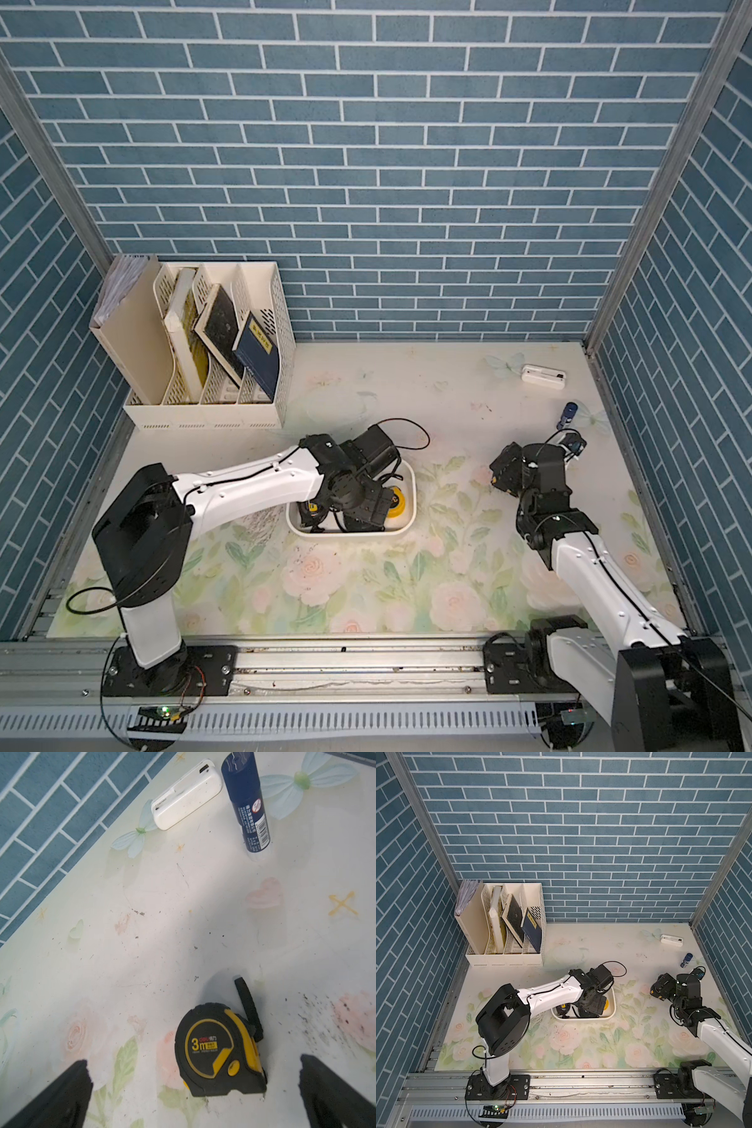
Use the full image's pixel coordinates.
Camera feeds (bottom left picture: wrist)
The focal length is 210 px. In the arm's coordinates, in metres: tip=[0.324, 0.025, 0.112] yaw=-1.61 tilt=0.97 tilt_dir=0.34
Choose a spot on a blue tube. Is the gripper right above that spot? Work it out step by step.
Blue tube: pixel (246, 802)
Spot straight below the gripper: (238, 1058)
Offset right in the picture ~ 0.033 m
Offset up in the picture ~ 0.183 m
Picture right, in the arm's axes = (cos(yaw), sin(yaw)) = (cos(-1.61), sin(-1.61)) = (-0.039, -0.999)
Picture up, in the arm's axes = (-sin(yaw), cos(yaw)) = (0.999, -0.039)
Move = offset right * picture right + offset up * picture up = 0.033 * (-0.039, -0.999) + 0.183 * (0.999, -0.039) = (0.182, -0.040) m
Goal = tip + move = (0.324, 0.025) + (0.182, -0.040) = (0.506, -0.015) m
Length of the move = sqrt(0.182**2 + (-0.040)**2) = 0.186 m
Lined up (within 0.02 m)? 0.186 >= 0.02, so no
